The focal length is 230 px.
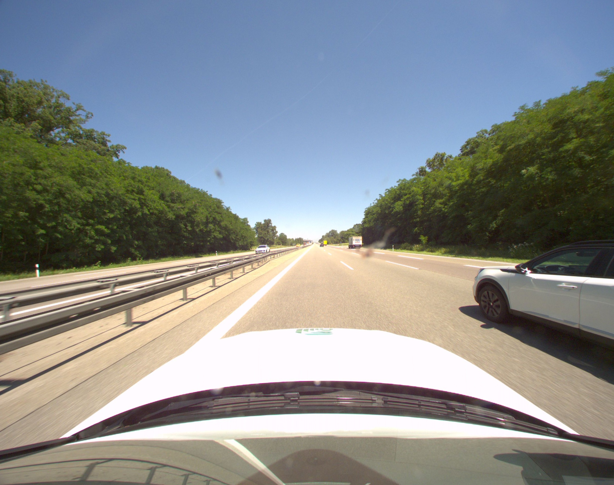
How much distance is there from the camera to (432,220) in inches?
1868

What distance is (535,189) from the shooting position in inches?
789

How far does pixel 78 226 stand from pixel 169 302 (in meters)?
31.3

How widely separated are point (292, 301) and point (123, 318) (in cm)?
373

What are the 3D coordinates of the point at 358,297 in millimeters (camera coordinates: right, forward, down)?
(1334, 6456, 1566)

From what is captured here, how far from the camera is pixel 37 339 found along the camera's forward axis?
2652 millimetres

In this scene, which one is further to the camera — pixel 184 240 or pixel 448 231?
pixel 184 240

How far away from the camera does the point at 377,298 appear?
6346mm

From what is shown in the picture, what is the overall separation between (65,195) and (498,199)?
49983 mm

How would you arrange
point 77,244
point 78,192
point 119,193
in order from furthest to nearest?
1. point 119,193
2. point 77,244
3. point 78,192

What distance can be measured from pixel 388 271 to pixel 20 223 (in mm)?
32832

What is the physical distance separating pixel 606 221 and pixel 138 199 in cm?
4901

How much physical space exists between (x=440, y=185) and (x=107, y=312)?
4384 centimetres

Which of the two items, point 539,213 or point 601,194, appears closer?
point 601,194

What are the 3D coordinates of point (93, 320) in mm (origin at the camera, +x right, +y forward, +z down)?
(-3154, 3321, 1136)

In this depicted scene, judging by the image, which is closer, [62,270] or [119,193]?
[62,270]

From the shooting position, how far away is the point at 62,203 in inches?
1005

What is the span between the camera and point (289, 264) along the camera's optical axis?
17.2 m

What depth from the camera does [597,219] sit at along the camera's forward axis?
17660 millimetres

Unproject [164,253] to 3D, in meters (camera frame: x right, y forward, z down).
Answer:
(-29.15, 45.63, 2.49)

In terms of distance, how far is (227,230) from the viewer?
228ft

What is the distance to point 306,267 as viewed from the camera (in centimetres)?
1475

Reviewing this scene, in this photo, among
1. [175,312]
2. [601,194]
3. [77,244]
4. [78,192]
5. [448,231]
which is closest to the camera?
[175,312]
